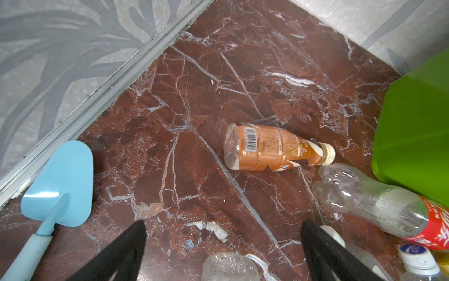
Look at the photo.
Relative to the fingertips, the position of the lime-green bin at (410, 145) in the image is higher.
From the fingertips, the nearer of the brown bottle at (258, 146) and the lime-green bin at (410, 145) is the brown bottle.
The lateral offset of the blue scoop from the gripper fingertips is 194 mm to the left.
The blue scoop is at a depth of 185 mm.
